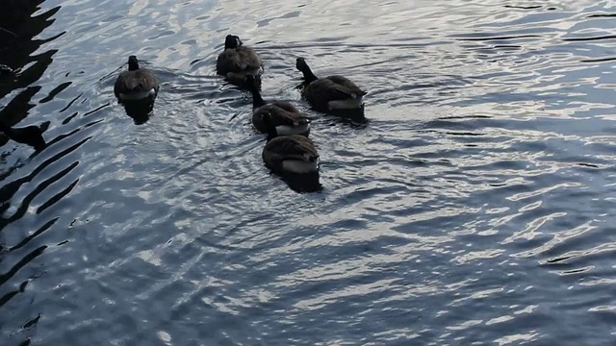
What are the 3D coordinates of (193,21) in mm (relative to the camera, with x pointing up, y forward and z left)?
(3351, 22125, 2521)

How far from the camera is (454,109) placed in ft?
51.2

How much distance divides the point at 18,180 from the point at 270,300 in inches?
233

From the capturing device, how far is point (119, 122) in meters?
17.3

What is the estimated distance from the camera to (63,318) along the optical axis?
11.4 metres

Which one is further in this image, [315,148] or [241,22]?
[241,22]

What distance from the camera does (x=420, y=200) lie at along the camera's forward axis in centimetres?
1295

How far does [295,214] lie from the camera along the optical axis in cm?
1312

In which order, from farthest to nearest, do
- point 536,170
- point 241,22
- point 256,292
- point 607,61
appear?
point 241,22 → point 607,61 → point 536,170 → point 256,292

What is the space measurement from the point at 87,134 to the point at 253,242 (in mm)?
5411

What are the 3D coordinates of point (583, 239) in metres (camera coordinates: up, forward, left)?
(-0.78, 11.71, -3.23)

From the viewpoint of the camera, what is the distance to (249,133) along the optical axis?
16.2 metres

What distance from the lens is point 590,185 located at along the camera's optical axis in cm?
1286

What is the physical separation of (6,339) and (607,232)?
23.1 feet

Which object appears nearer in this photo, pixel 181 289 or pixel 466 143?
pixel 181 289

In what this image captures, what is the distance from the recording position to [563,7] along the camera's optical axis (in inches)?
792

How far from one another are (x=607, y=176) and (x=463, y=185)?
187cm

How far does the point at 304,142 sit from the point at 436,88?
300cm

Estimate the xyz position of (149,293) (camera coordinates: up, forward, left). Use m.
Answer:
(-1.40, 11.63, 1.84)

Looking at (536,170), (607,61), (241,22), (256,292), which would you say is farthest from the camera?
(241,22)

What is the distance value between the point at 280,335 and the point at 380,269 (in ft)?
5.38

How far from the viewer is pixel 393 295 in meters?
10.9

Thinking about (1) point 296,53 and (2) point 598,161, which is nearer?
(2) point 598,161
